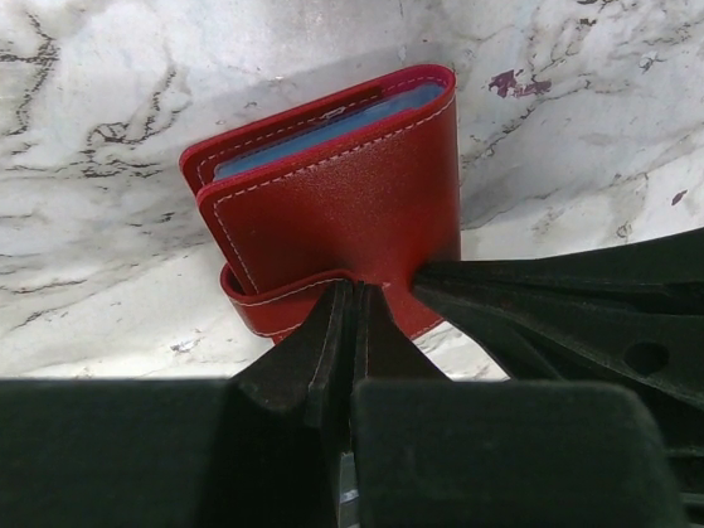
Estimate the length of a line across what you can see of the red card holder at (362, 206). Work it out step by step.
Actual size: about 7.3 cm
Edges: (225, 266), (458, 186)
Apparent size = sqrt((458 - 225)^2 + (266 - 186)^2) = 246 px
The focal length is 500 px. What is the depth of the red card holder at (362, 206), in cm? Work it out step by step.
Depth = focal length * actual size / apparent size = 500 * 7.3 / 246 = 14.8 cm
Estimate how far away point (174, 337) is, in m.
0.171
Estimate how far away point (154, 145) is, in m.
0.124
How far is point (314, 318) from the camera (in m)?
0.111
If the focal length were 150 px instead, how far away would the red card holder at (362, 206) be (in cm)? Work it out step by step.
Depth = focal length * actual size / apparent size = 150 * 7.3 / 246 = 4.5 cm
